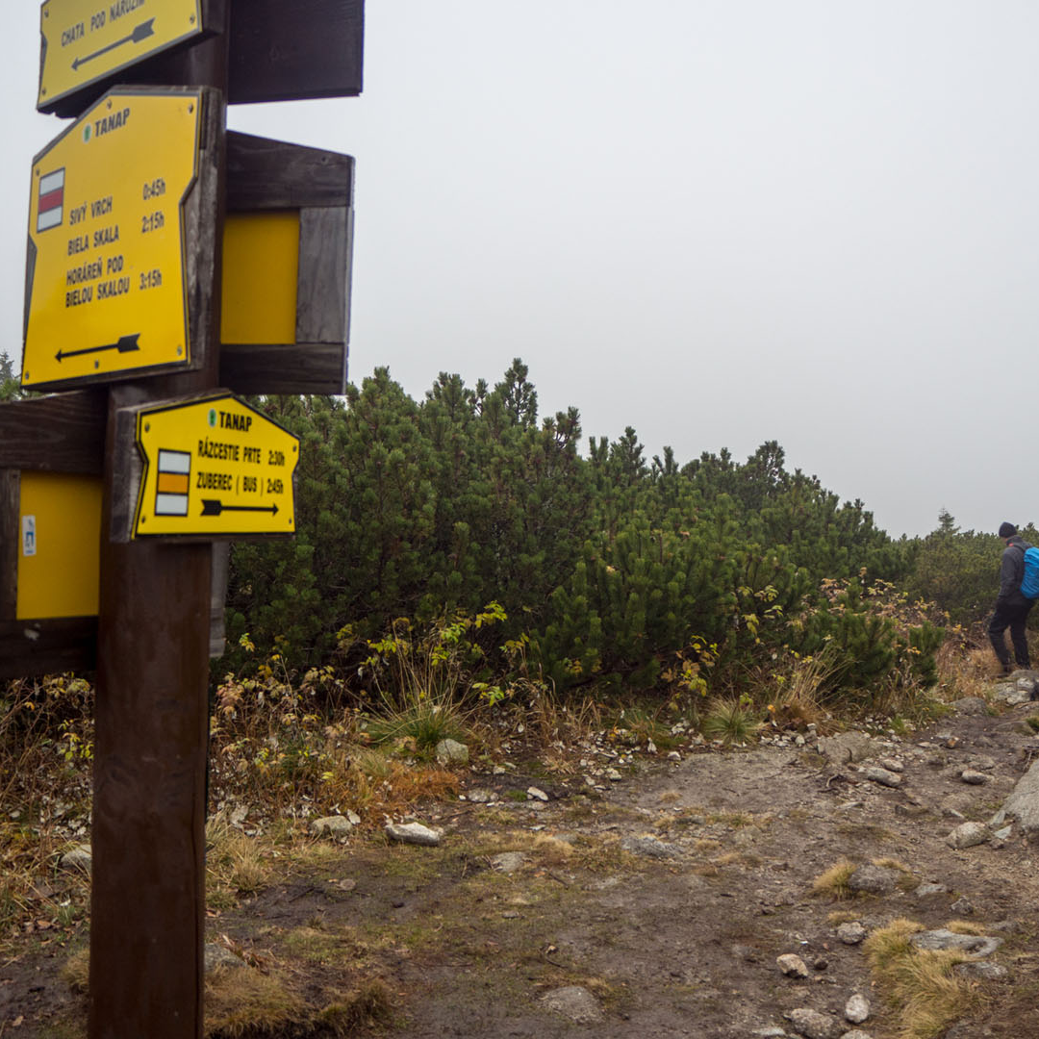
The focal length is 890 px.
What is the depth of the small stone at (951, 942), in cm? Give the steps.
Edges: (913, 935), (996, 949)
True size ≈ 35.2 cm
Size in pixels = √((996 − 913)² + (949 − 935)²) = 84 px
Distance from the camera = focal length × true size / size in pixels = 890 × 35.2 / 84 = 373.0 cm
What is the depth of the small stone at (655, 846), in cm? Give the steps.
Edges: (621, 841), (682, 851)
True size ≈ 34.4 cm
Size in pixels = √((682 − 621)² + (851 − 841)²) = 62 px
Distance from the camera = focal length × true size / size in pixels = 890 × 34.4 / 62 = 493.8 cm
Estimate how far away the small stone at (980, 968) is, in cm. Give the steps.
Edges: (953, 970), (1007, 970)
True size ≈ 20.4 cm
Size in pixels = 1007 − 953 = 54 px
Distance from the camera = focal length × true size / size in pixels = 890 × 20.4 / 54 = 336.2 cm
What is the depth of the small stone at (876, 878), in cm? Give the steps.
Edges: (848, 877), (897, 883)
True size ≈ 25.4 cm
Size in pixels = √((897 − 848)² + (883 − 877)²) = 49 px
Distance from the camera = focal length × true size / size in pixels = 890 × 25.4 / 49 = 461.3 cm
